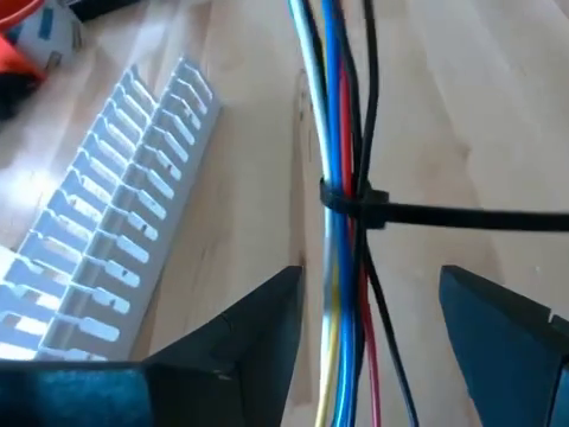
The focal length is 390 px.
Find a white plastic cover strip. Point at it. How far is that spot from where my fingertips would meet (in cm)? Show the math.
Where the fingertips would meet: at (370, 284), depth ≈ 11.0 cm
White plastic cover strip: at (64, 313), depth ≈ 16.6 cm
Ahead = object depth - fingertip depth = 16.6 - 11.0 = 5.6 cm
Right of the fingertips ≈ -12.8 cm
Down from the fingertips ≈ 2.3 cm
Distance = sqrt(ahead^2 + right^2 + down^2) = sqrt(5.6^2 + (-12.8)^2 + 2.3^2) = 14.2 cm
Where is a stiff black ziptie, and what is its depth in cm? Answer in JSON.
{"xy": [372, 211], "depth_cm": 8.9}
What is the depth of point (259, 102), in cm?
28.2
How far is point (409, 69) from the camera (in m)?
0.256
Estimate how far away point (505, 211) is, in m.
0.182
